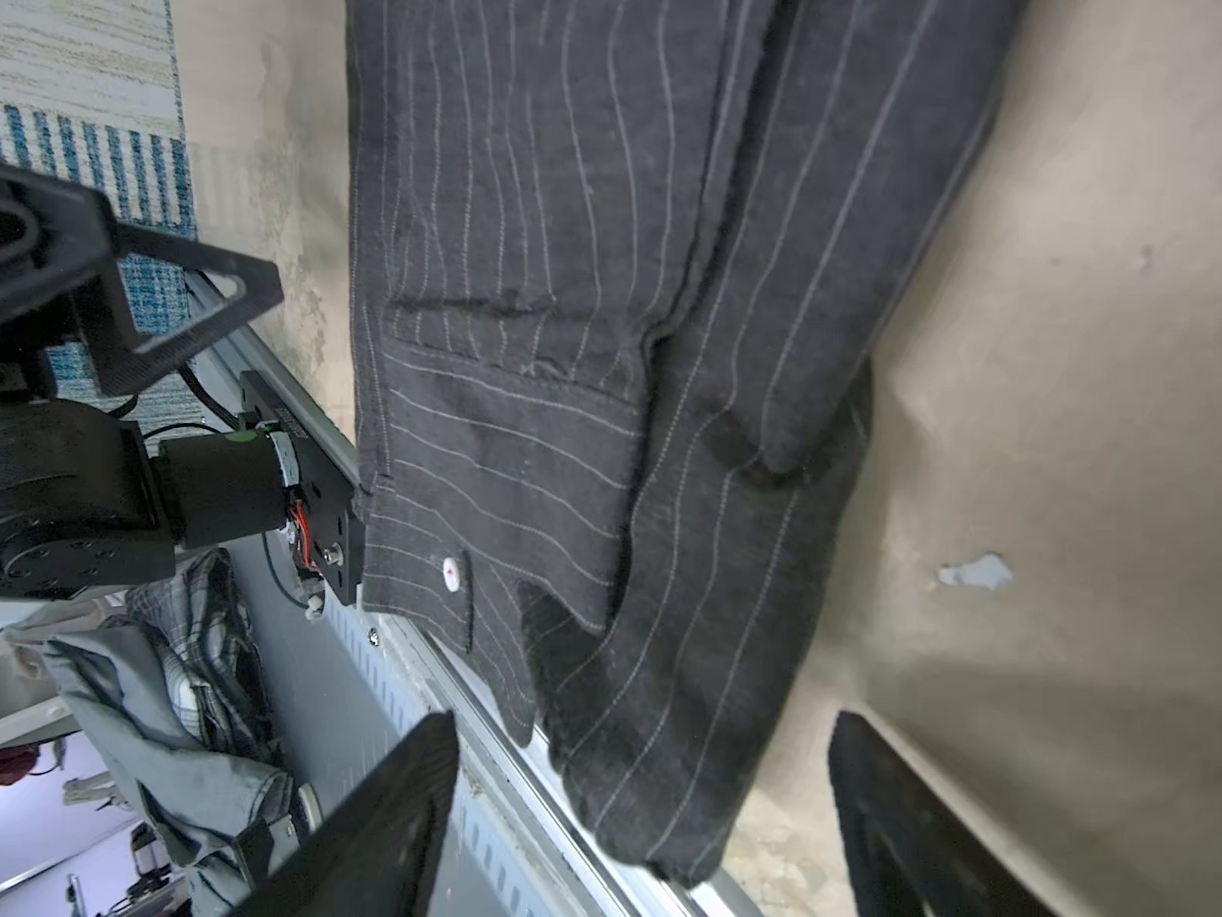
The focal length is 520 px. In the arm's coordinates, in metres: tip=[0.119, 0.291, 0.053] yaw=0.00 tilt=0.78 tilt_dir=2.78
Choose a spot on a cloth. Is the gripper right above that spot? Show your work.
Cloth: pixel (654, 192)
Spot straight below the gripper: (682, 709)
Error right in the picture ≈ -0.017 m
Error up in the picture ≈ 0.094 m
Picture right, in the arm's axes = (cos(yaw), sin(yaw)) = (cos(0.00), sin(0.00)) = (1.000, 0.000)
Picture up, in the arm's axes = (-sin(yaw), cos(yaw)) = (0.000, 1.000)
Move = error right × picture right + error up × picture up = -0.017 × (1.000, 0.000) + 0.094 × (0.000, 1.000) = (-0.017, 0.094) m
Target = tip + move = (0.119, 0.291) + (-0.017, 0.094) = (0.102, 0.385) m
Distance to move = √((-0.017)² + 0.094²) = 0.096 m
Lined up (within 0.02 m)? 0.096 ≥ 0.02, so no
